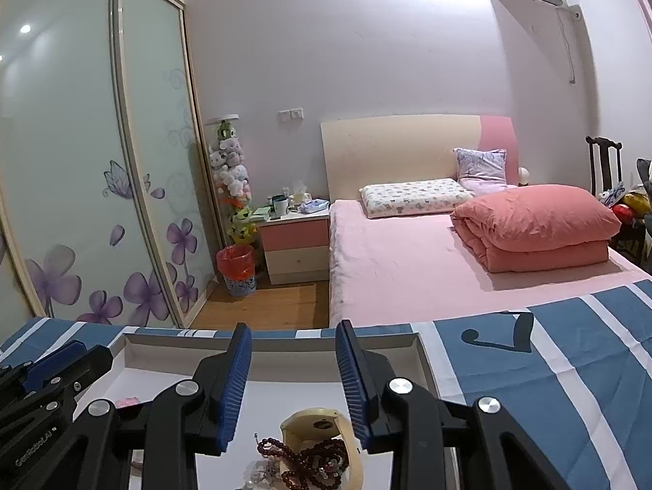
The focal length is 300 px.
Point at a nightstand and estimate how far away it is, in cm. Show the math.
Position in the image: (295, 242)
Edge pixels: (292, 211), (299, 282)
Apparent span = √((299 − 292)² + (282 − 211)²) = 71 px
True span ≈ 47.0 cm
Distance = focal length × true span / apparent span = 300 × 47.0 / 71 = 198.6 cm
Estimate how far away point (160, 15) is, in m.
1.415
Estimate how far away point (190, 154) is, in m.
1.932
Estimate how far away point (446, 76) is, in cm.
168.9
